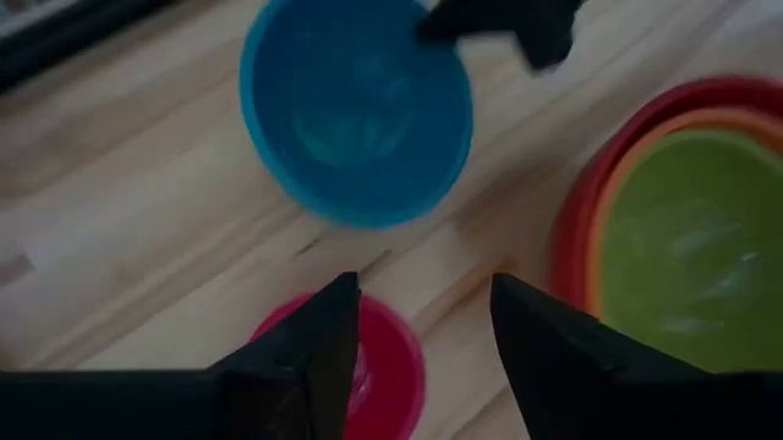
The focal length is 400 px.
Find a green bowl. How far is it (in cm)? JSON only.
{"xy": [691, 237], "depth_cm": 31.1}
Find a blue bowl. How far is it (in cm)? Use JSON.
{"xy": [357, 109], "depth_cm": 29.1}
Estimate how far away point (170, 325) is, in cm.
26.8
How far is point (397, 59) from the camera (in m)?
0.282
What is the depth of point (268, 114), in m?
0.250
